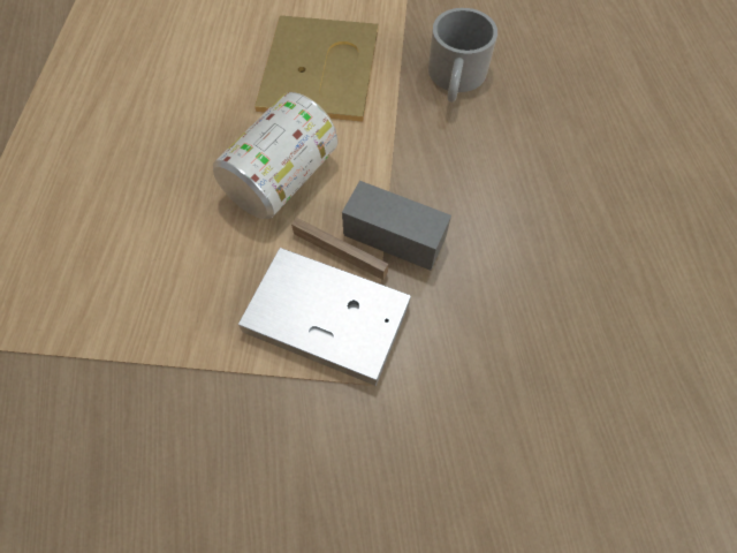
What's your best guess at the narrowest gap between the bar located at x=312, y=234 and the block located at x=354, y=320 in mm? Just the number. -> 14
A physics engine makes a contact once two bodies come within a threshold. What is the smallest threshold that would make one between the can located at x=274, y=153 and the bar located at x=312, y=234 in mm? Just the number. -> 17
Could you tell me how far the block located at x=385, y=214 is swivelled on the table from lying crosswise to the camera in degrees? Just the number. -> 25
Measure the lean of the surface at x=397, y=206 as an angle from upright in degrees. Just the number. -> 90
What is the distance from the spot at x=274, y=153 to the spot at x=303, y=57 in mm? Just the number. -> 199
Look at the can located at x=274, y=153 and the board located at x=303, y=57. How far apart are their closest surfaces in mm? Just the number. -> 27
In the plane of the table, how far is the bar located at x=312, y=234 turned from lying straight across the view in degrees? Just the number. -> 30
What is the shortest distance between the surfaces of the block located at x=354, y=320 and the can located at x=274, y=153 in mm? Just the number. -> 33
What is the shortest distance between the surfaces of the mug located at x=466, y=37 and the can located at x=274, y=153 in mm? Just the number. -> 132
